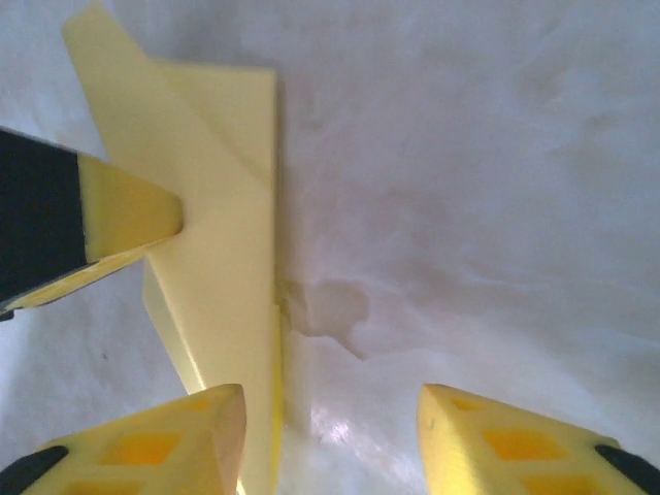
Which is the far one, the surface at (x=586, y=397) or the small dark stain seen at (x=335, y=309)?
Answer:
the small dark stain seen at (x=335, y=309)
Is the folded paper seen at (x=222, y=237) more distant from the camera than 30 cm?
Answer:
nope
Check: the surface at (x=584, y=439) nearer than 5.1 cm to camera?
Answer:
nope
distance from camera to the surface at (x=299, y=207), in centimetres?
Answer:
around 17.4 cm
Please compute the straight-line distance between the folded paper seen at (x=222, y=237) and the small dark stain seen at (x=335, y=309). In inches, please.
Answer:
around 2.1 in
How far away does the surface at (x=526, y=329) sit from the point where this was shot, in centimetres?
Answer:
around 12.8 cm
